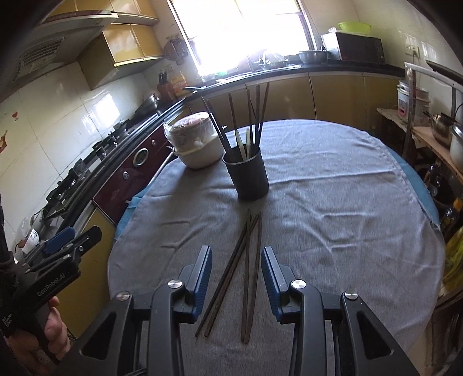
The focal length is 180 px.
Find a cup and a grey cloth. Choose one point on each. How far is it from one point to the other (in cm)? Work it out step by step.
Cup: pixel (248, 175), depth ≈ 34.5 cm
Grey cloth: pixel (346, 219), depth ≈ 28.0 cm
Difference across the image ≈ 19.8 cm
Depth difference = 34.5 - 28.0 = 6.5 cm
Distance = sqrt(difference across the image^2 + depth difference^2) = sqrt(19.8^2 + 6.5^2) = 20.8 cm
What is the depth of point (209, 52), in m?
1.241
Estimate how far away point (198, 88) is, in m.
1.082
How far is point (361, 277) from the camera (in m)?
0.202
